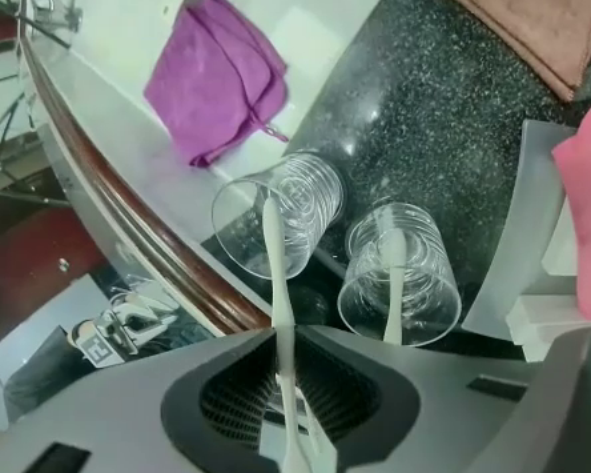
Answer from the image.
Q1. Which has the larger distance to the camera, the black counter at column 434, row 115 or the point at column 409, row 189?
A1. point at column 409, row 189

Q2. Looking at this photo, what's the depth of the point at column 435, row 167 (centimetres)? Number only.
A2. 14.4

Q3. Identify whichever of the point at column 466, row 241 and the point at column 439, row 68 lies farther from the camera.
A3. point at column 466, row 241

Q4. If I drew a straight line from the point at column 196, row 201 to the point at column 435, row 167, how long would it be (centimetres)? Number only.
A4. 22.7

Q5. For this image, determine the depth of the point at column 338, row 171. In centimetres, please. Number only.
A5. 18.4

Q6. Let me check the distance from the point at column 439, row 68 to the black counter at column 434, row 115. In centimetres, please. Number only.
A6. 3.6

